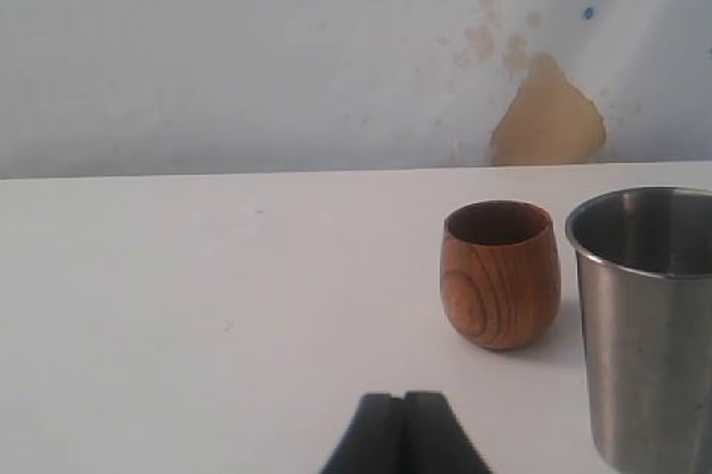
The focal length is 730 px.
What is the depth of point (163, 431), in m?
0.415
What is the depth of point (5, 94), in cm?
78.7
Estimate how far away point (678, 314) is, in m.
0.299
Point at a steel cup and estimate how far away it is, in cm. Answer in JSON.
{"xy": [669, 332], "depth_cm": 30.4}
